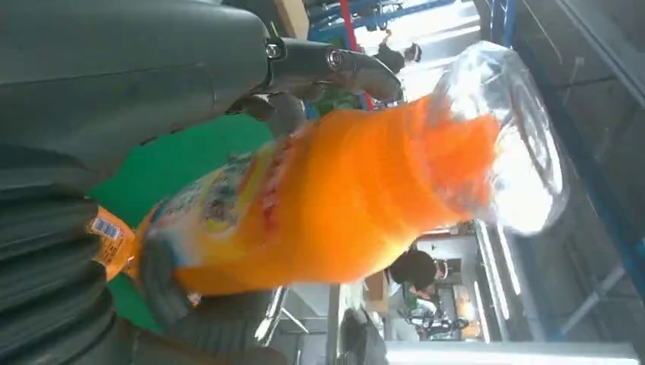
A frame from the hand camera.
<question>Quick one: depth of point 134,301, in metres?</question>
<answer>It's roughly 0.435 metres from the lens.</answer>
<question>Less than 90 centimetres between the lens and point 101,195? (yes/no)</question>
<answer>yes</answer>
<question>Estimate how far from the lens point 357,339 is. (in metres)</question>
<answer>Looks like 1.423 metres.</answer>
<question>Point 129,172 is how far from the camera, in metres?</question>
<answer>Around 0.475 metres.</answer>
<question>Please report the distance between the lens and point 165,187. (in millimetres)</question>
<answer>About 539 millimetres.</answer>
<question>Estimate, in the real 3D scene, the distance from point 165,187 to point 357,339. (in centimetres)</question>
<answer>About 118.5 centimetres apart.</answer>
